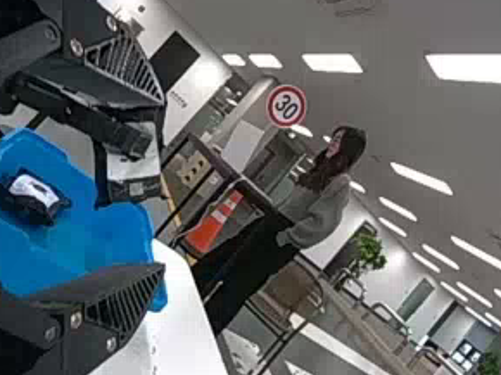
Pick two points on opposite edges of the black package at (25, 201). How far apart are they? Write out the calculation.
True span ~ 5.6 cm
Edges: (17, 215), (40, 179)
Apparent span = sqrt((40 - 17)**2 + (215 - 179)**2) = 43 px
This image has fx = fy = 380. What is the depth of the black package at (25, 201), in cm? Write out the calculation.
Distance = focal length * true span / apparent span = 380 * 5.6 / 43 = 49.5 cm
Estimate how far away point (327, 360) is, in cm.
383.2
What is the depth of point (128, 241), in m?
0.59
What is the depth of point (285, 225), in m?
1.97
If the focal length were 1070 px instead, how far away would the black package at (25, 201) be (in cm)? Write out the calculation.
Distance = focal length * true span / apparent span = 1070 * 5.6 / 43 = 139.3 cm
